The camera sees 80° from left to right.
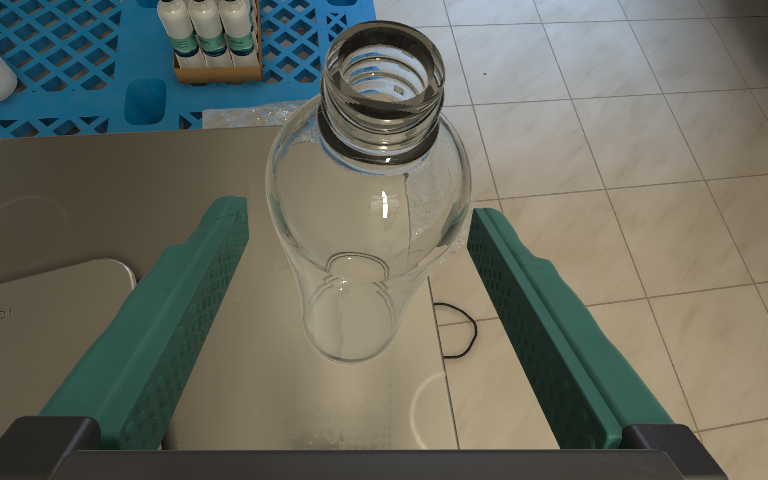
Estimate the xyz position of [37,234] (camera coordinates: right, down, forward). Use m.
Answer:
(-0.229, -0.004, 0.301)

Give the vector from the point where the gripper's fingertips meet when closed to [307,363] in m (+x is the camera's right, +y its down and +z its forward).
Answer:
(-0.040, 0.084, 0.118)

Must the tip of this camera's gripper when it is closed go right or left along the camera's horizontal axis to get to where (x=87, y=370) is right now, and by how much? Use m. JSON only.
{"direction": "left", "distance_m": 0.045}

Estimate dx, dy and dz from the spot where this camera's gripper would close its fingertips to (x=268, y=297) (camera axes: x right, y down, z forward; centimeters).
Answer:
(-6.8, 4.4, 13.2)

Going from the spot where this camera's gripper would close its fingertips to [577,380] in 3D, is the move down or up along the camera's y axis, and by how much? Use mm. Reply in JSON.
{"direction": "down", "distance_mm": 34}

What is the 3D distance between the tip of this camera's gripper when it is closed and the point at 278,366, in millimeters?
154

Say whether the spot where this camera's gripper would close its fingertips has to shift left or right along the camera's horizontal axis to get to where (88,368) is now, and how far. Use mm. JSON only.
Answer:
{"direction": "left", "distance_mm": 45}

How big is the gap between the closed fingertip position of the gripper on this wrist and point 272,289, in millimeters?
154

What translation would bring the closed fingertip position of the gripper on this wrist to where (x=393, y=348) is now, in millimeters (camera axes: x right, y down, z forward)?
(14, 76, 127)

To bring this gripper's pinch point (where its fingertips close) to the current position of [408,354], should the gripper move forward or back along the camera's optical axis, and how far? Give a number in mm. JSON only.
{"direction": "forward", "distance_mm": 126}

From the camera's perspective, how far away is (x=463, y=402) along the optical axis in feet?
3.469

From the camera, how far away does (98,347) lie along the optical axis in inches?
3.46

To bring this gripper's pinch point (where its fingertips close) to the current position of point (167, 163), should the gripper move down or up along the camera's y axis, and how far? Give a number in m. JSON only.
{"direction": "up", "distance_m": 0.049}

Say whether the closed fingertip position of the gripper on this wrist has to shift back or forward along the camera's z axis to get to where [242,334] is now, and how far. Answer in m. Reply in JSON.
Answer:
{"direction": "forward", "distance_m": 0.121}

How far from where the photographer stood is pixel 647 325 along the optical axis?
1.178m

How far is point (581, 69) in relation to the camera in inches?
59.58

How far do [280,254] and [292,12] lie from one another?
1.168 meters

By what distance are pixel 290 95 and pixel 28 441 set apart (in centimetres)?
117.4

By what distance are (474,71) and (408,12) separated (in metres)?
0.316

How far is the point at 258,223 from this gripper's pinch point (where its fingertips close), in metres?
0.171
